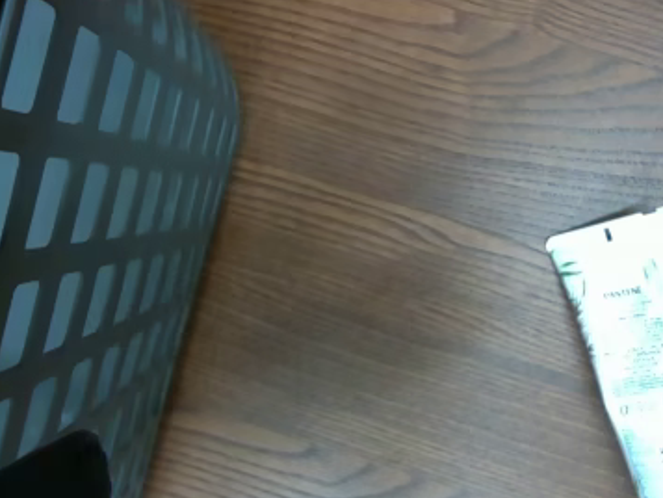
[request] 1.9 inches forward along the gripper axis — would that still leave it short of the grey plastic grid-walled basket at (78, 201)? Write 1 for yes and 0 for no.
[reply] 1
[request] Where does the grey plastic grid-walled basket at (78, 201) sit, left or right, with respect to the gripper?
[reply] left
